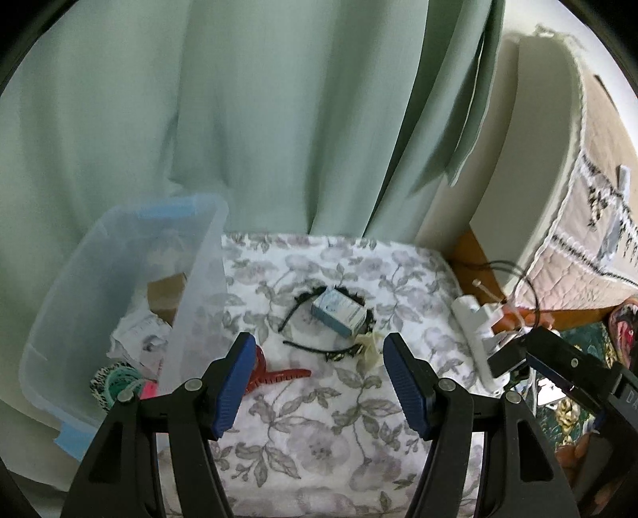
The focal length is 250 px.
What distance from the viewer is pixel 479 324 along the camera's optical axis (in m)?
0.317

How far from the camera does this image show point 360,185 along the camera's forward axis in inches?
15.16

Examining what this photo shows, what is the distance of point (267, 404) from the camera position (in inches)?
10.55

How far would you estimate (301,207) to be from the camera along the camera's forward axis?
0.445 m

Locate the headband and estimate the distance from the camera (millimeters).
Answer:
[303, 343], 335 millimeters

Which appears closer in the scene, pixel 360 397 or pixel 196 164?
pixel 360 397

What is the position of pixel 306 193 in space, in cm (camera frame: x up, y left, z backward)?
(14.7, 2.1, -43.0)

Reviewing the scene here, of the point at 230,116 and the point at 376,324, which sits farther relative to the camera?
the point at 376,324

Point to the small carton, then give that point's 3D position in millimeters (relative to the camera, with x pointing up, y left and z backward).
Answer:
[338, 315], at (-59, -29, -344)

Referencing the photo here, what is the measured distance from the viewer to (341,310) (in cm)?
34.9

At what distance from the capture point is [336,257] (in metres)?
0.467

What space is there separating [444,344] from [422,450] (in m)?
0.178

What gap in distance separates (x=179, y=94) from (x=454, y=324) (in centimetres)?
59.7

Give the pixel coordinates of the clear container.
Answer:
[120, 303]

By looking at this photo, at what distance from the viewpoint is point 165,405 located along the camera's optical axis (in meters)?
0.065

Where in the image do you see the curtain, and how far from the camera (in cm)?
(239, 120), 28.5 cm

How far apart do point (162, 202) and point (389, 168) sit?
1.168ft

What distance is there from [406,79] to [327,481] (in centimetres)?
51.0

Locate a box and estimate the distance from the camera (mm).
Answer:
(166, 295), 272 mm

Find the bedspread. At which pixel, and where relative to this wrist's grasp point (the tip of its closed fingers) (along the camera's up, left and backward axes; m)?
(319, 430), offset (-0.154, -0.003, -0.121)

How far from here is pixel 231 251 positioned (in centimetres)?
44.8

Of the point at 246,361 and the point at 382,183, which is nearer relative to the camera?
the point at 246,361

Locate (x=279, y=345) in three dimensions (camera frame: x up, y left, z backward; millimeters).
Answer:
(-99, 53, -328)
